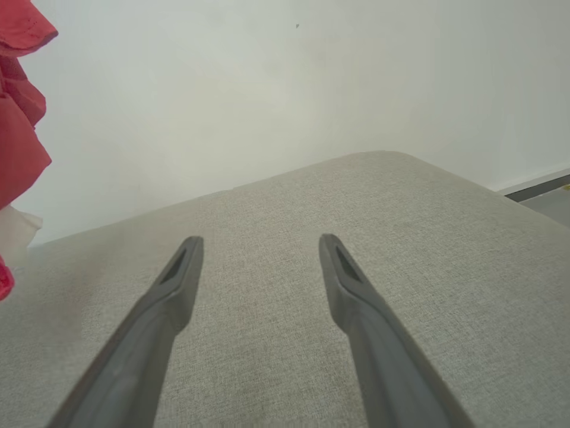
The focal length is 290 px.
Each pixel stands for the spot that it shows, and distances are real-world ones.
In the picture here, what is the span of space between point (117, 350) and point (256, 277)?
0.19 meters

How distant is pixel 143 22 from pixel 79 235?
36.0 centimetres

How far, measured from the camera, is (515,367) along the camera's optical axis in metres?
0.16

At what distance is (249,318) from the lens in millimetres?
215

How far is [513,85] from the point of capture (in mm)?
683

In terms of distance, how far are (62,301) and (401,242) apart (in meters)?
0.33

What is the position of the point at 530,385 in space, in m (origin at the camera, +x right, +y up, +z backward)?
(0.134, -0.093, -0.150)

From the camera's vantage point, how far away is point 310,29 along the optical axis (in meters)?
0.55

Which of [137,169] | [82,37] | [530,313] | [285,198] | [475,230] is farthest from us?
[137,169]

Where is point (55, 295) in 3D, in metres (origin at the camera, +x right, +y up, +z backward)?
(-0.234, -0.082, -0.278)

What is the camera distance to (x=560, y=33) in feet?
2.17

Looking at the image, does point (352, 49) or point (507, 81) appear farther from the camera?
point (507, 81)

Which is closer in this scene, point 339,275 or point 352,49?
point 339,275

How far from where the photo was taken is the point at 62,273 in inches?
12.33

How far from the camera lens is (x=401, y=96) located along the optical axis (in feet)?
2.08

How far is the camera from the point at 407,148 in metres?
0.68

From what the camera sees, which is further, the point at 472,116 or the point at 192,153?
the point at 472,116

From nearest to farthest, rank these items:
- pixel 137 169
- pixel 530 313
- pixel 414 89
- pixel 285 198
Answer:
1. pixel 530 313
2. pixel 285 198
3. pixel 137 169
4. pixel 414 89

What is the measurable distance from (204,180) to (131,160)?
0.14 metres

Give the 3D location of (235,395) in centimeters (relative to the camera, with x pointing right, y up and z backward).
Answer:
(-3.0, -11.2, -16.9)

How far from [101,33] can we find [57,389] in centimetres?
52.9

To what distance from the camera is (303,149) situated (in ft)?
2.07

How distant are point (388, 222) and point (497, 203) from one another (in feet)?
0.38
